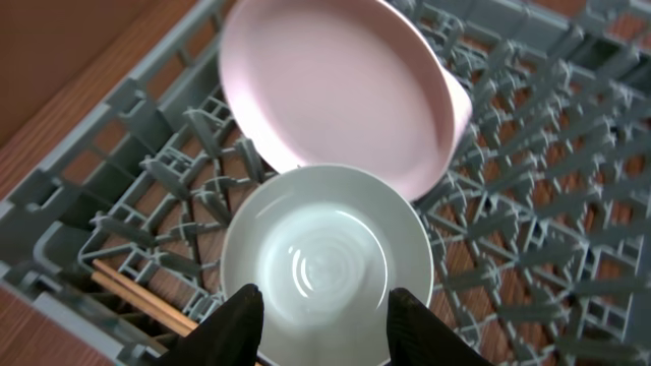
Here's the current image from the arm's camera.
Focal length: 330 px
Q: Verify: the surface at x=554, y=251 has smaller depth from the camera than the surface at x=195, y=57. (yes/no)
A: yes
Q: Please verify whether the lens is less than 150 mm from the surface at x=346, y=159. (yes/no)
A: no
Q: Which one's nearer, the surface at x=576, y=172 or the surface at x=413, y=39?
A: Going with the surface at x=413, y=39.
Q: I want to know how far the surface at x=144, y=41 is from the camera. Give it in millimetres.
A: It's 415 mm away.
